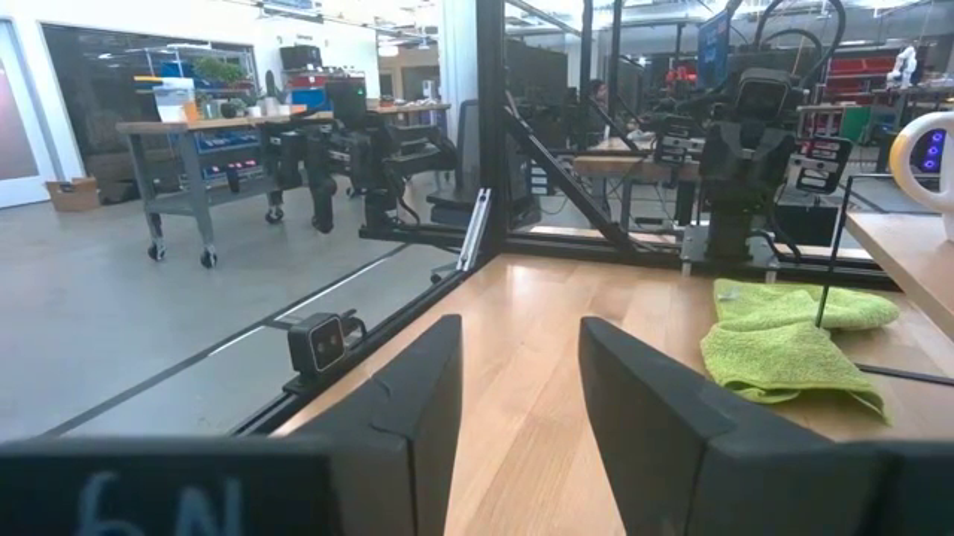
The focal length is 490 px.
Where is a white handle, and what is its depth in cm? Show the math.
Location: (929, 125)
Edges: (921, 116), (921, 203)
Size in the image = 203 - 116 = 87 px
True size ≈ 5.7 cm
Distance = focal length * true size / size in the image = 490 * 5.7 / 87 = 32.1 cm
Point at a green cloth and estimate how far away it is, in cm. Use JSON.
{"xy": [772, 356], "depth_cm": 43.9}
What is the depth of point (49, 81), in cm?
411.7
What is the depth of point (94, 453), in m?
0.035
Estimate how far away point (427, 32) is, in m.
5.075
